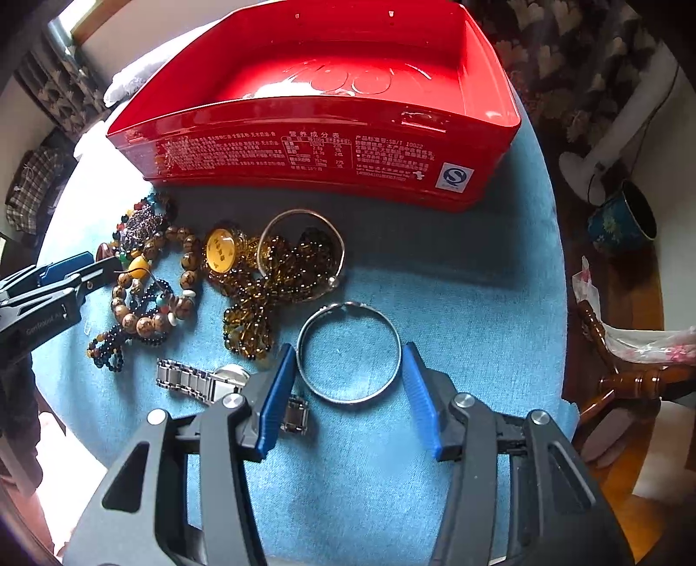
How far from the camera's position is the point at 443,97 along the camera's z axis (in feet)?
0.556

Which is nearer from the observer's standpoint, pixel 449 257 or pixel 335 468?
pixel 335 468

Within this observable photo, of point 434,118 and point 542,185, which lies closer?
point 434,118

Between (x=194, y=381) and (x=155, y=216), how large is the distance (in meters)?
0.117

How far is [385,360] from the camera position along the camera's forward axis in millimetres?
121

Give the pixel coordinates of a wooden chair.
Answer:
(627, 374)

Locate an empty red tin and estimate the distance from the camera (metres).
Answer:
[313,109], 0.090 metres

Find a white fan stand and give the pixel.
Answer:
[609,147]

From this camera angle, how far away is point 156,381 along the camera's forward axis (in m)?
0.115

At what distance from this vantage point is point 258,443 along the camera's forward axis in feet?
0.201

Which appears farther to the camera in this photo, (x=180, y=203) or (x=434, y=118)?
(x=180, y=203)

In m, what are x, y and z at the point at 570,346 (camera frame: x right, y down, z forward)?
(0.658, 0.181, 0.574)

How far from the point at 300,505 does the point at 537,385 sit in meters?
0.140

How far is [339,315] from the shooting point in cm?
12.8

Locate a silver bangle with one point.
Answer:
(348, 353)

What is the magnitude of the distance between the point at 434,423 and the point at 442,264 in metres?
0.085

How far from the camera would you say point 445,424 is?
6.9 centimetres

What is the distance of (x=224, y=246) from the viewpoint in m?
0.134

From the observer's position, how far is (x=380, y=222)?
0.141 metres

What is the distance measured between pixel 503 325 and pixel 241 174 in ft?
0.554

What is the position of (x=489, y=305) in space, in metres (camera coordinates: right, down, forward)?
(0.072, 0.010, 0.124)

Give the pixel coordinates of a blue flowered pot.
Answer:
(622, 217)
